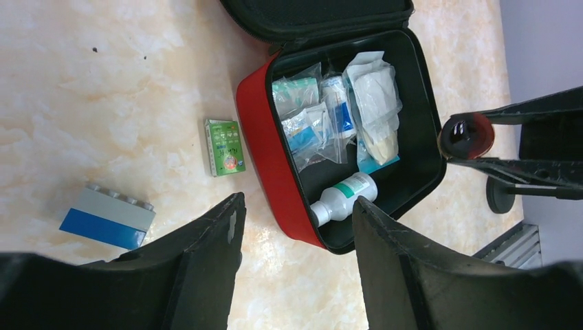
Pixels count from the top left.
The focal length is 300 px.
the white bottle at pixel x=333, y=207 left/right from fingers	Right 46 mm.
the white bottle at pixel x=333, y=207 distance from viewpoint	375 mm.
